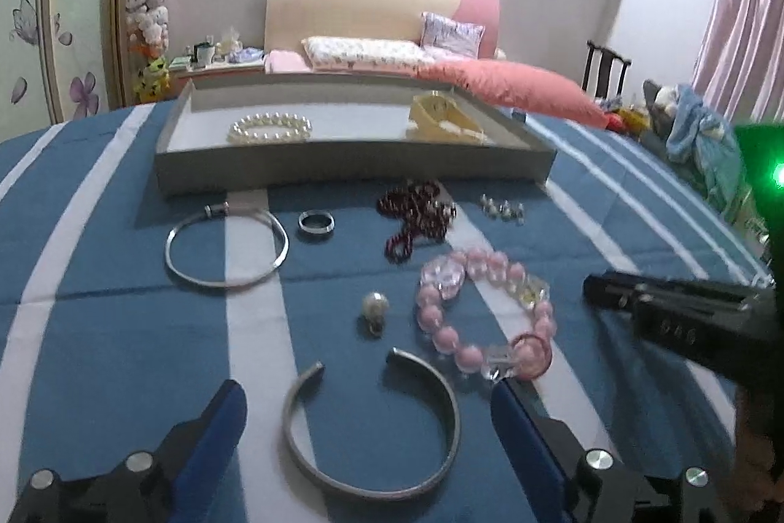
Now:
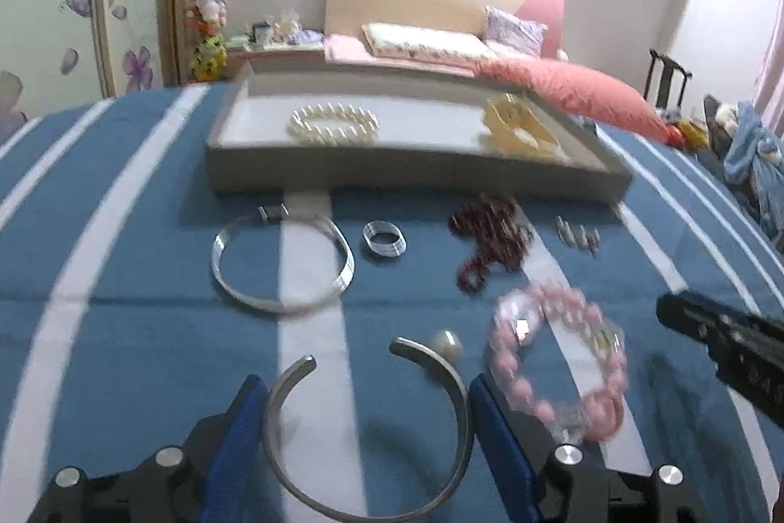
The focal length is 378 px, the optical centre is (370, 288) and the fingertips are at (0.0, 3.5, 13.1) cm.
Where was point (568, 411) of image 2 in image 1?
[496, 353]
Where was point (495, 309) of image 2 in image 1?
[420, 274]
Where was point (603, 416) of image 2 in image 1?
[532, 356]
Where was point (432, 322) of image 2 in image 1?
[362, 288]
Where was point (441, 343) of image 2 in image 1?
[368, 301]
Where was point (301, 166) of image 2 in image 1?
[241, 168]
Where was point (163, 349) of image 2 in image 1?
[124, 332]
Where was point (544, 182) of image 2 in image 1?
[469, 165]
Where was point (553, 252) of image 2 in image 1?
[477, 223]
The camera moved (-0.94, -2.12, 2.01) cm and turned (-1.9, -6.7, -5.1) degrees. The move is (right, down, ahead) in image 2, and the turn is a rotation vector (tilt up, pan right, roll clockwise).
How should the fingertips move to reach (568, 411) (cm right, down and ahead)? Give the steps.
Match in image 1: (496, 353)
Lens distortion: too large to triangulate
Depth ≈ 13.7 cm
Right of the camera ≈ 8.3 cm
Down from the camera ≈ 5.2 cm
Offset = (right, down, depth) - fingertips = (8.3, 5.2, 13.7) - (0.0, 3.5, 13.1) = (8.3, 1.7, 0.6) cm
Between the fingers? no
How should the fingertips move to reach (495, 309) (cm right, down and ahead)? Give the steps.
Match in image 1: (420, 274)
Lens distortion: small
Corrected for the turn = (420, 274) rotated by (1.9, 6.7, 5.1) degrees = (468, 268)
Disparity in y = 268 - 309 = -41 px
Pixels from centre = 268 - 288 = -20 px
Depth = (focal length * move down - pixels from centre * move ahead) / disparity = (378 * (-2.12) - (-20) * 2.01) / (-41) = (-801.36 - (-40.2)) / (-41) = -761.16 / (-41) = 18.6 cm
Right of the camera ≈ 6.4 cm
Down from the camera ≈ 1.1 cm
Offset = (right, down, depth) - fingertips = (6.4, 1.1, 18.6) - (0.0, 3.5, 13.1) = (6.4, -2.4, 5.5) cm
Between the fingers? no
